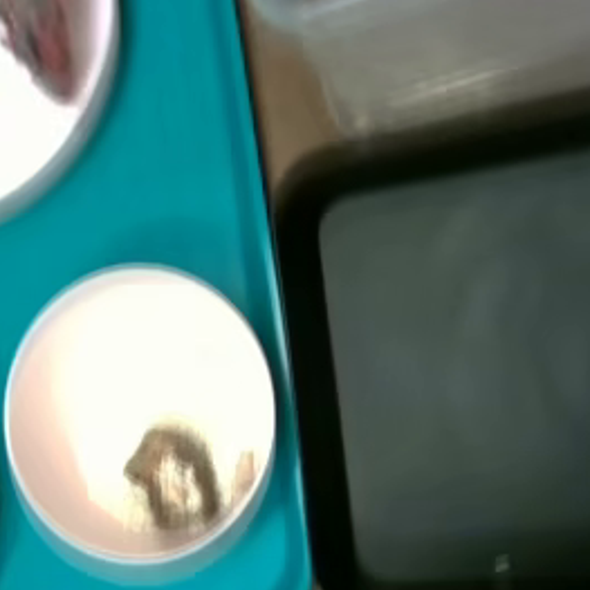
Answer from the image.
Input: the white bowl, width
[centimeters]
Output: 12.0 cm
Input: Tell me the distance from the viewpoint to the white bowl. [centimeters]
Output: 32.7 cm
